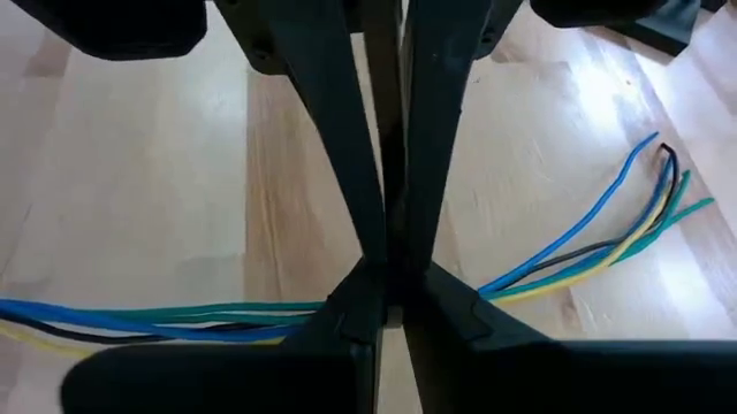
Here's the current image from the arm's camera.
Looking at point (538, 99) and point (92, 273), the camera sits closer to point (92, 273).
The scene depth at point (47, 340) is 140 millimeters.
In camera coordinates, point (487, 334) has a depth of 61 millimeters.
The segment joining point (660, 300) and point (92, 273) has a length of 241 millimeters.
In this photo, of point (615, 38) and point (199, 109), the more distant one is point (615, 38).
Point (660, 300) lies at roughly 162 millimeters from the camera.
The direct distance between point (538, 99) and point (47, 340) works out to 249 millimeters.
